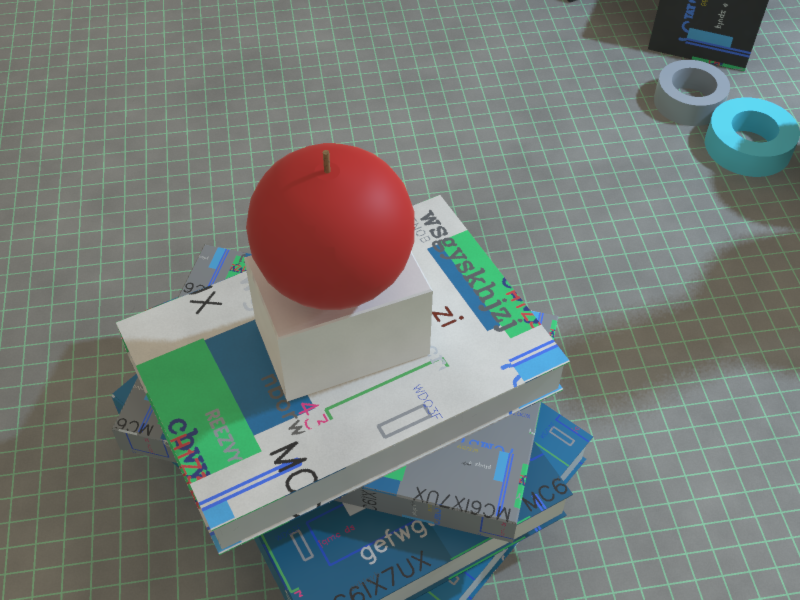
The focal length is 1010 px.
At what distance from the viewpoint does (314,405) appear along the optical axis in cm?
46.2

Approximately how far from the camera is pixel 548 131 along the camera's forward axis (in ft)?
2.34

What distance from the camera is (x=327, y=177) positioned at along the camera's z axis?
0.39 metres

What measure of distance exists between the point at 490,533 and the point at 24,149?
43.8 cm

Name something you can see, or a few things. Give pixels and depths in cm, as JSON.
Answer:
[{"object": "book", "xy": [347, 425], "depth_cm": 45.6}]

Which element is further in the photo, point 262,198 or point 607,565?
point 607,565

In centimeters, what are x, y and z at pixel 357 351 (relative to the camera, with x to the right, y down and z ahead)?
(-1.9, 2.3, 45.4)

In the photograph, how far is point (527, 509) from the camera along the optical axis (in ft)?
1.58

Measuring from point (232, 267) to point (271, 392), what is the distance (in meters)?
0.10

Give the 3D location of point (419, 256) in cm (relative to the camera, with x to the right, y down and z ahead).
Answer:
(1.0, -2.2, 51.8)

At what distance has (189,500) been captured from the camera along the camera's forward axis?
53.6cm

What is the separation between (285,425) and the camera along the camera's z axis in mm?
455

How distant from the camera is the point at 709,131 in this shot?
696 mm

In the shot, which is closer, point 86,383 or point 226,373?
point 226,373

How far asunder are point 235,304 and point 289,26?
1.183 ft

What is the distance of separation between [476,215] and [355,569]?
0.28 m

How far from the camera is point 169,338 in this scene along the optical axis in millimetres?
485
